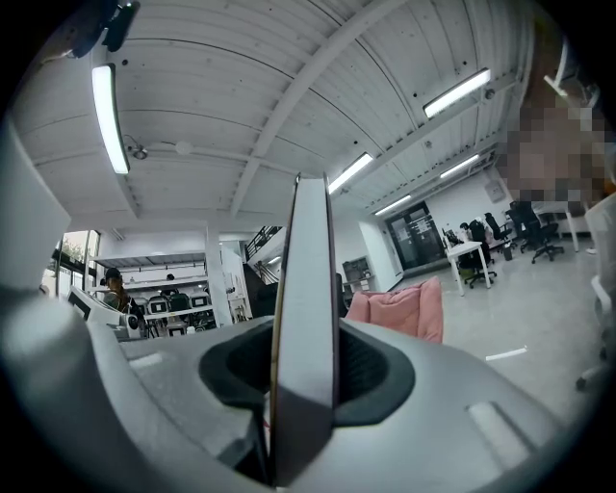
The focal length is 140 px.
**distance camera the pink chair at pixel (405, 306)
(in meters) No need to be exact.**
About 0.8 meters

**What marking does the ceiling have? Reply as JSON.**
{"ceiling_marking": "long parallel lines"}

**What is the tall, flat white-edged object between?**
It is between the two dark jaws of the gripper.

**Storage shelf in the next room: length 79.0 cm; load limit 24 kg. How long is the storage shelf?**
79.0 cm

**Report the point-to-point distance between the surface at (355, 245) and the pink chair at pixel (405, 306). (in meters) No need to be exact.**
About 3.7 meters

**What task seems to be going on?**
Gripping a flat, upright object

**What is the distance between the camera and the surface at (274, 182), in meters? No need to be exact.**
About 2.6 meters

